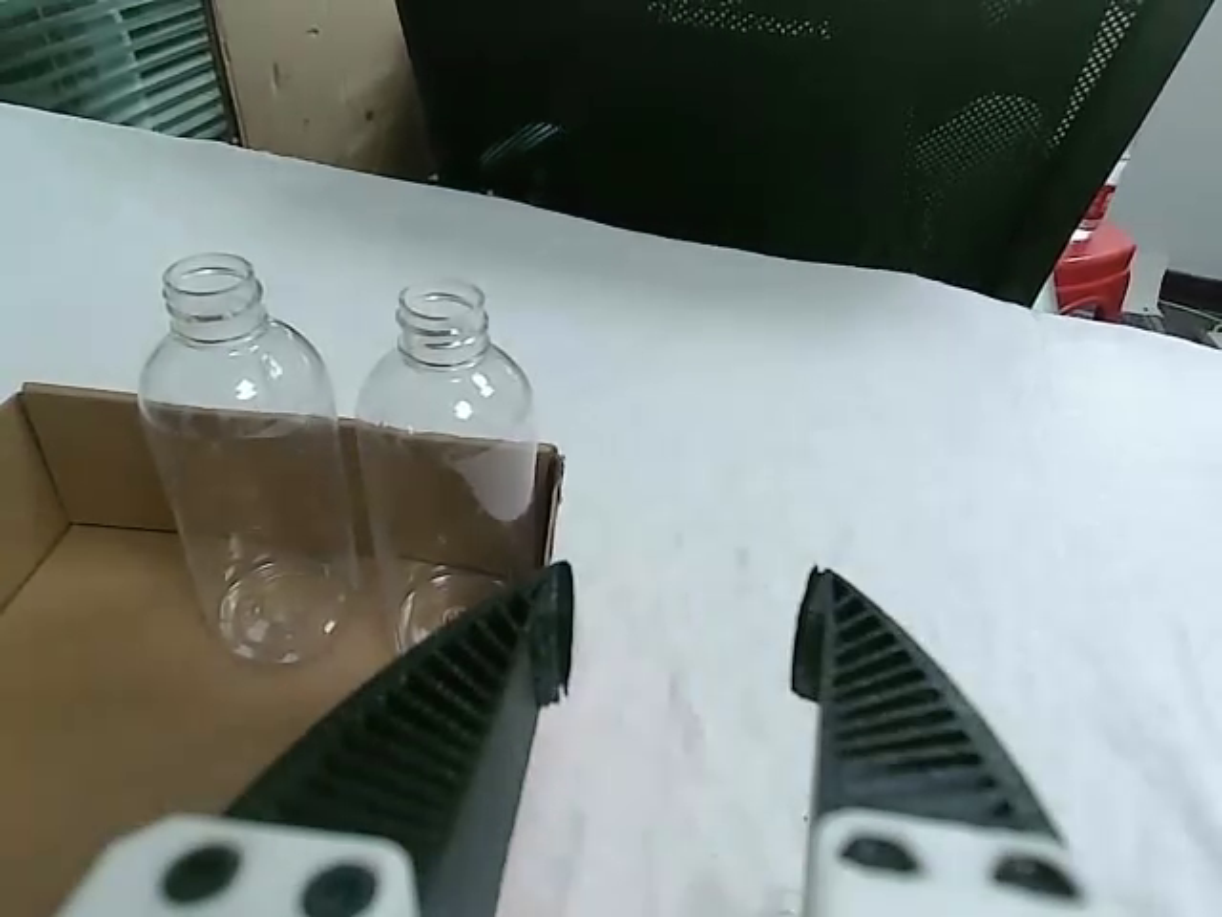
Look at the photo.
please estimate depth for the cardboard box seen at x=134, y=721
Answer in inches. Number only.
8.7
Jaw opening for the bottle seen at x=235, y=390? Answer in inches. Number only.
1.6
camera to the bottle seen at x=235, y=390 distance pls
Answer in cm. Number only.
18.6
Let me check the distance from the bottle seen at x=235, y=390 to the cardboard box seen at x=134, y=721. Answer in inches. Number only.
3.9
